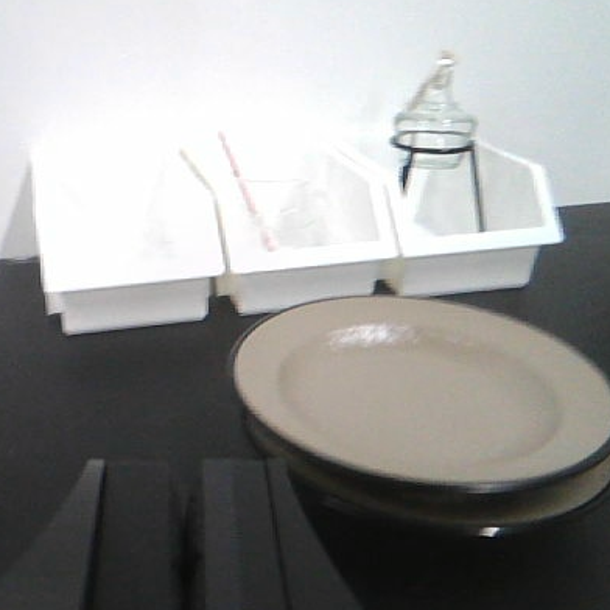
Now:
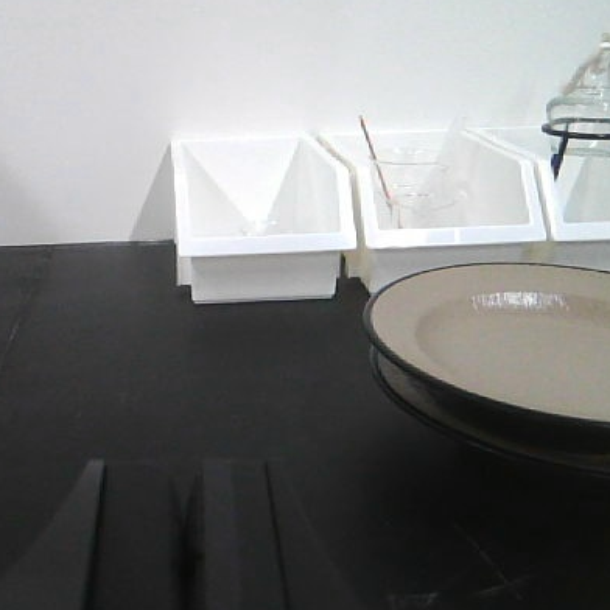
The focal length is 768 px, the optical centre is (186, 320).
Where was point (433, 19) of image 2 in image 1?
[286, 31]
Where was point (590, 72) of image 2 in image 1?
[431, 88]
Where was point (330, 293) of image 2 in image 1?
[202, 315]
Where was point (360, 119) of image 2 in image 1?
[220, 134]
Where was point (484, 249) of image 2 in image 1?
[343, 267]
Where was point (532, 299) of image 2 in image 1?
[384, 332]
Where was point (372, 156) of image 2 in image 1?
[235, 173]
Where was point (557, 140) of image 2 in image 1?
[404, 154]
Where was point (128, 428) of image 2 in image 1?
[3, 492]
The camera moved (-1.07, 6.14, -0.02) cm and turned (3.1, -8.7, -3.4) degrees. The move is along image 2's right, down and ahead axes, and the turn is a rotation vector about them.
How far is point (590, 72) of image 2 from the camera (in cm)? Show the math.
In image 1: (431, 88)
Lens distortion: small
Corrected for the turn = (431, 88) rotated by (-3.1, 8.7, 3.4) degrees = (575, 139)
Parallax in y = 139 - 72 = 67 px
Pixels from centre = 139 - 320 = -181 px
Depth = (focal length * move down - pixels from centre * move ahead) / parallax = (768 * 6.14 - (-181) * (-0.02)) / 67 = (4715.52 - 3.62) / 67 = 4711.9 / 67 = 70.3 cm
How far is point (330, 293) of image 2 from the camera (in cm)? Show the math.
In image 1: (202, 315)
Lens distortion: small
Corrected for the turn = (202, 315) rotated by (-3.1, 8.7, 3.4) degrees = (319, 361)
Parallax in y = 361 - 293 = 68 px
Pixels from centre = 361 - 320 = 41 px
Depth = (focal length * move down - pixels from centre * move ahead) / parallax = (768 * 6.14 - 41 * (-0.02)) / 68 = (4715.52 - (-0.82)) / 68 = 4716.34 / 68 = 69.4 cm
